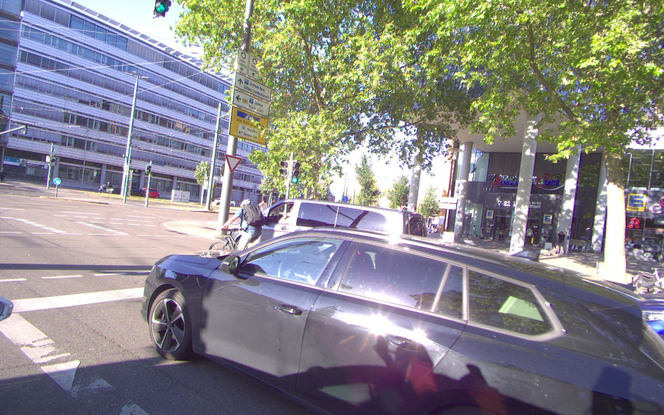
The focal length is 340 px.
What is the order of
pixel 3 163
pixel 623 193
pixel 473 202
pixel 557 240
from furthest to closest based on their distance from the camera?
pixel 3 163 > pixel 473 202 > pixel 557 240 > pixel 623 193

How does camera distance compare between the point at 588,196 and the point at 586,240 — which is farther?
the point at 588,196

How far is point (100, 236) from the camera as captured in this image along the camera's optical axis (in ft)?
34.5

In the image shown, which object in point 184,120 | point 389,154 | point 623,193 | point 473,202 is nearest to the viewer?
point 623,193

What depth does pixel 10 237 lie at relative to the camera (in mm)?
8164

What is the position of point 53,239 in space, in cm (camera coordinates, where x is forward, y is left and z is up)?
(868, 712, -56)

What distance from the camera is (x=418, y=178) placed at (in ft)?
100

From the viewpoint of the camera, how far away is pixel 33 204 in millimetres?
17651

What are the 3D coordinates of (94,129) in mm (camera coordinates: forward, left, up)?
(52797, 37034, 12919)

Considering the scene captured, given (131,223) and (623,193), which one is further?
(131,223)

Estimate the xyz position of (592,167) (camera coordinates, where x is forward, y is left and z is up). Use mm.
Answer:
(36650, -27869, 5058)

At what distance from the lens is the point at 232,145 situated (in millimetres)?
74392

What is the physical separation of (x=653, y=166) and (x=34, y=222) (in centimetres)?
4362

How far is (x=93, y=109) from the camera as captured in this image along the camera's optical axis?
172 ft

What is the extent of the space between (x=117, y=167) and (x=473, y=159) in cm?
5511

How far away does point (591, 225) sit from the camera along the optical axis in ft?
108

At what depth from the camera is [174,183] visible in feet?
211

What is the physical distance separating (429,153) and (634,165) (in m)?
30.7

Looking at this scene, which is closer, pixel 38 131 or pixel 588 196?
pixel 588 196

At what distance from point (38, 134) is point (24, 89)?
572 centimetres

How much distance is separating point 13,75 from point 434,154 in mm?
56236

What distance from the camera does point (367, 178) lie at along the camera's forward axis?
1520 inches

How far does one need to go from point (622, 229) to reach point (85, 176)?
6465 centimetres
